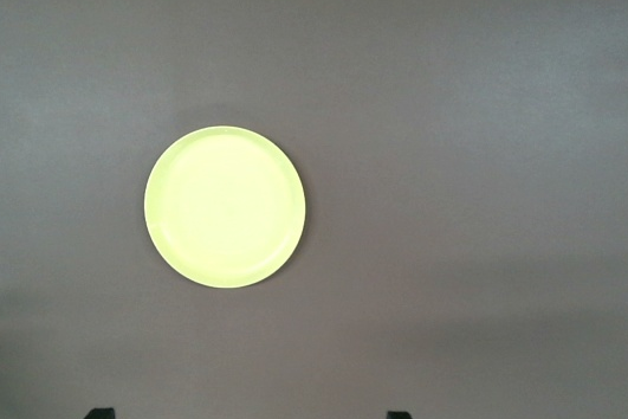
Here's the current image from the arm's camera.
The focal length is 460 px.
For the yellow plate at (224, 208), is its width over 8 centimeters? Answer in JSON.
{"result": true}

